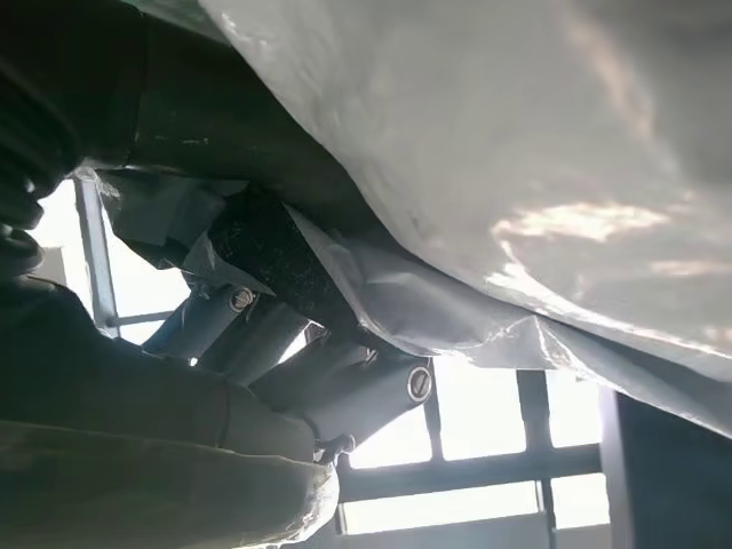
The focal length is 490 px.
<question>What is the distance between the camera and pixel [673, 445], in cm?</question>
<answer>roughly 24.6 cm</answer>
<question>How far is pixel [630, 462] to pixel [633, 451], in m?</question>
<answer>roughly 0.007 m</answer>
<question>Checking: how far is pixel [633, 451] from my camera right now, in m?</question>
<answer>roughly 0.252 m</answer>
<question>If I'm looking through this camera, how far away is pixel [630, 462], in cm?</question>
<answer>roughly 25.2 cm</answer>
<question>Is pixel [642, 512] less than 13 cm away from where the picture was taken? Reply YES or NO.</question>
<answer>NO</answer>
